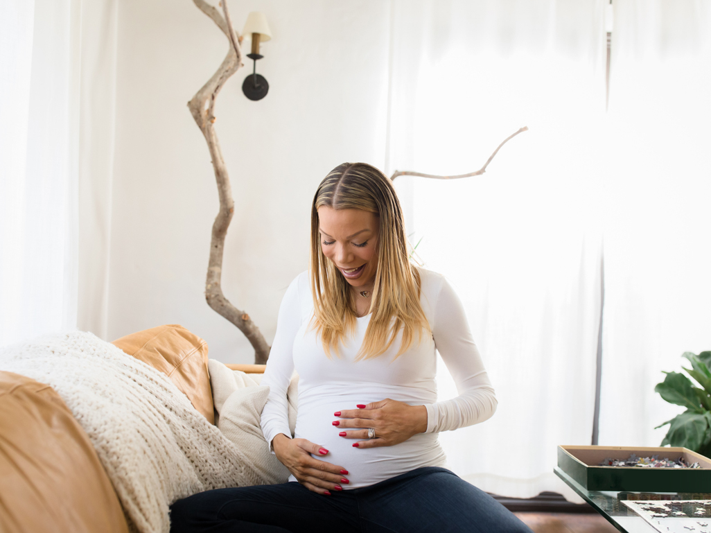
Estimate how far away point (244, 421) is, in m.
1.333
